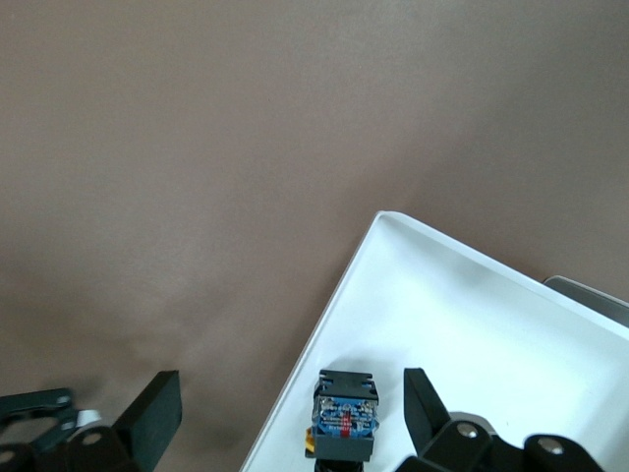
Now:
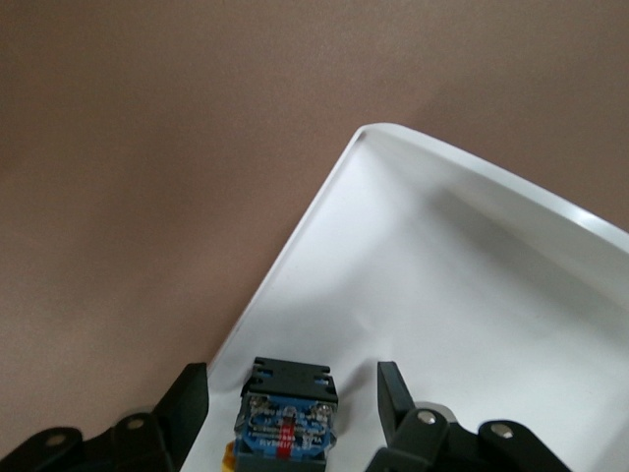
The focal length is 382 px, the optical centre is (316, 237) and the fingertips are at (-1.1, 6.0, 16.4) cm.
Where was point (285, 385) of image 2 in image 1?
[342, 390]
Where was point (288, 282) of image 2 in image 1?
[338, 318]
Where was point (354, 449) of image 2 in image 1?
[391, 428]
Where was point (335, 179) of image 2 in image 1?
[364, 247]
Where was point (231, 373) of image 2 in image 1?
[304, 381]
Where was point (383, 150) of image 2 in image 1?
[397, 225]
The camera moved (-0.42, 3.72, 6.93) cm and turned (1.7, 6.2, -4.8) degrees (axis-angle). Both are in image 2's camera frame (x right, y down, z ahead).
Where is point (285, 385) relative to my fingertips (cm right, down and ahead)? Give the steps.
Same point in image 1: (342, 390)
Lens distortion: small
Corrected for the turn = (342, 390) rotated by (-1.7, -6.2, 4.8) degrees = (287, 403)
Shift in y = 403 - 385 = 18 px
Pixels from centre = 403 - 237 = 166 px
Depth = (focal length · move down - pixels from centre · move ahead) / shift = (382 · 3.72 - 166 · 6.93) / 18 = (1421.04 - 1150.38) / 18 = 270.66 / 18 = 15.0 cm
Right of the camera = (x - centre x) · depth / focal length = (285 - 316) · 15.0 / 382 = -1.2 cm
Down from the camera = (y - centre y) · depth / focal length = (385 - 237) · 15.0 / 382 = 5.8 cm
From the fingertips = (right, down, depth) - fingertips = (-1.2, 5.8, 15.0) - (-1.1, 6.0, 16.4) = (-0.1, -0.2, -1.4) cm
If I closed now, would that point be between the fingertips? yes
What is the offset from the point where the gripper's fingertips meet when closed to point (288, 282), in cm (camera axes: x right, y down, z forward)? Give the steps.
Same point in image 1: (338, 318)
Lens distortion: small
Corrected for the turn = (338, 318) rotated by (-1.7, -6.2, 4.8) degrees = (289, 330)
Shift in y = 330 - 282 = 48 px
Pixels from centre = 330 - 237 = 93 px
Depth = (focal length · move down - pixels from centre · move ahead) / shift = (382 · 3.72 - 93 · 6.93) / 48 = (1421.04 - 644.49) / 48 = 776.55 / 48 = 16.2 cm
Right of the camera = (x - centre x) · depth / focal length = (288 - 316) · 16.2 / 382 = -1.2 cm
Down from the camera = (y - centre y) · depth / focal length = (282 - 237) · 16.2 / 382 = 1.9 cm
From the fingertips = (right, down, depth) - fingertips = (-1.2, 1.9, 16.2) - (-1.1, 6.0, 16.4) = (-0.1, -4.1, -0.2) cm
If I closed now, would that point be between the fingertips? no
